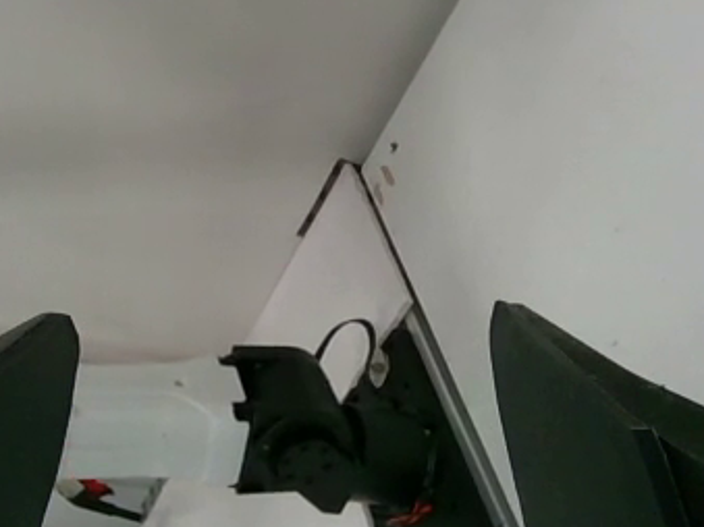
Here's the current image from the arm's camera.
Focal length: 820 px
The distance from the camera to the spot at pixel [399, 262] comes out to 649 millimeters.
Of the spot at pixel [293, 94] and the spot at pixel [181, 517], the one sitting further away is the spot at pixel [181, 517].
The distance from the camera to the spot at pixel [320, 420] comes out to 482 millimeters.
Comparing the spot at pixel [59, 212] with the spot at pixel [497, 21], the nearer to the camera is the spot at pixel [497, 21].
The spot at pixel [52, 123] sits 653 millimeters from the camera.
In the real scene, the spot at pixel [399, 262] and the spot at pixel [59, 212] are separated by 303 millimeters, point to point.
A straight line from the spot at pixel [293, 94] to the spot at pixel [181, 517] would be 512 millimeters long.
